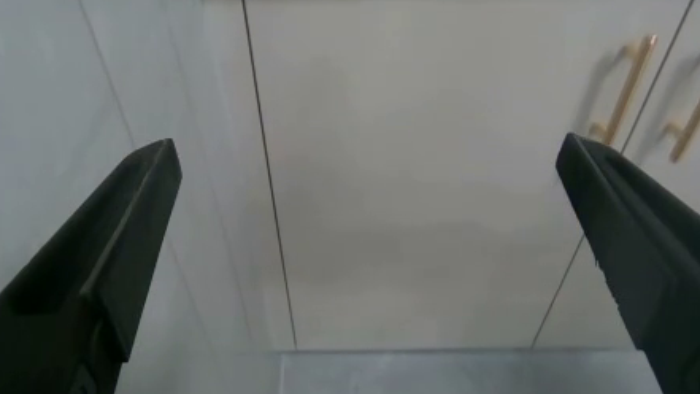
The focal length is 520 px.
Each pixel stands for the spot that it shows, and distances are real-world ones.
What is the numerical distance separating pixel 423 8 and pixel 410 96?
87 millimetres

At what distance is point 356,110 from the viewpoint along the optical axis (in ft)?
1.62

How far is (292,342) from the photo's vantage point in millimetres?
840

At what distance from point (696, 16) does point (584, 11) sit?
0.326ft

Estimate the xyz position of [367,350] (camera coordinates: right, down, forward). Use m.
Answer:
(0.028, 0.252, 0.868)

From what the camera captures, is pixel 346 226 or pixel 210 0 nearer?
pixel 210 0

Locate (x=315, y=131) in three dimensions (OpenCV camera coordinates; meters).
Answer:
(-0.035, -0.065, 0.507)

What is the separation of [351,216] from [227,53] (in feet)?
0.80

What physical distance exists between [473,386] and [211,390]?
0.60m

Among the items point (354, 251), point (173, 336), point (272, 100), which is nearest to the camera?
point (173, 336)

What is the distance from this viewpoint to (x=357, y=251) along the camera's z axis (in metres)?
0.65

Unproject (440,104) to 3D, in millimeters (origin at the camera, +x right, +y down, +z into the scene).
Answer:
(85, -89, 493)

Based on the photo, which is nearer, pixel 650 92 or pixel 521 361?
pixel 650 92

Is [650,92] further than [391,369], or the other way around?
[391,369]

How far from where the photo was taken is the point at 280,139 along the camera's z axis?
513 millimetres

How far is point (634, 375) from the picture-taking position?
961mm

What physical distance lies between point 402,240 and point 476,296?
0.17m

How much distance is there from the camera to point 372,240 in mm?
638

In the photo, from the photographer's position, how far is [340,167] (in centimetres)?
54.5

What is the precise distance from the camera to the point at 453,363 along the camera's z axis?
96.3 cm

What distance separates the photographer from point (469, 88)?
482mm

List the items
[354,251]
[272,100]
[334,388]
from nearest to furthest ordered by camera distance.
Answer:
[272,100] < [354,251] < [334,388]

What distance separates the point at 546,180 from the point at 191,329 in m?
0.40
